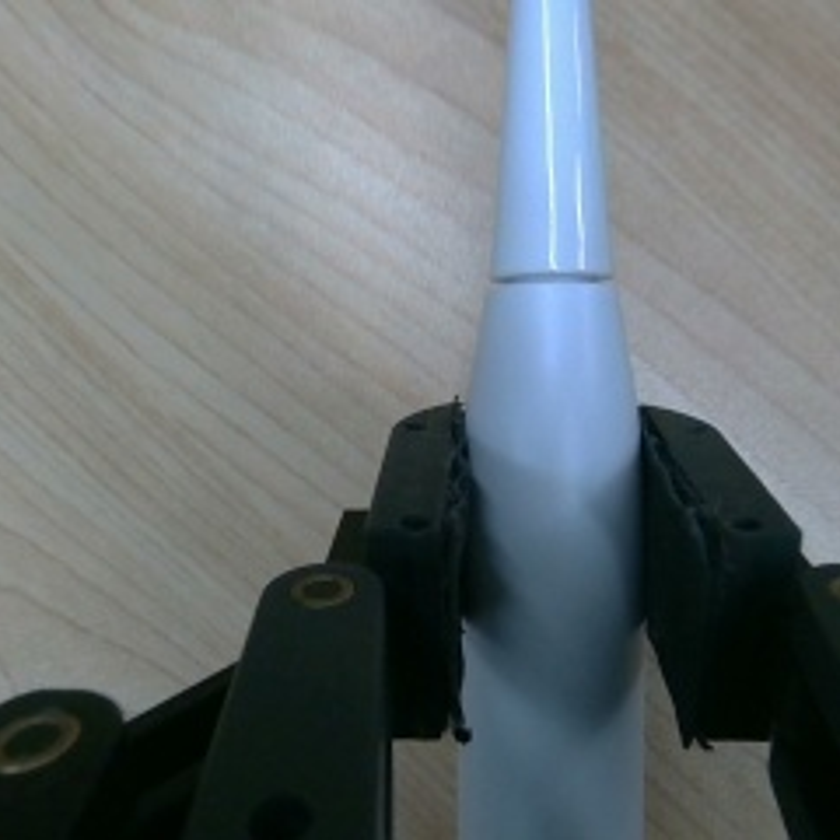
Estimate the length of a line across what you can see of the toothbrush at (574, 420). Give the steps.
Actual size: about 2.1 cm
Endpoints: (467, 420), (635, 420)
Apparent size = 635 - 467 = 168 px
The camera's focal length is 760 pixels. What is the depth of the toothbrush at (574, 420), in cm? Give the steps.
Depth = focal length * actual size / apparent size = 760 * 2.1 / 168 = 9.5 cm
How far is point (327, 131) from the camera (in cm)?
13.1
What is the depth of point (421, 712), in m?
0.080
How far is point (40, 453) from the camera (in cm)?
13.1
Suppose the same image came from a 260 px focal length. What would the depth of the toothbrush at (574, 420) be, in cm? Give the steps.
Depth = focal length * actual size / apparent size = 260 * 2.1 / 168 = 3.2 cm
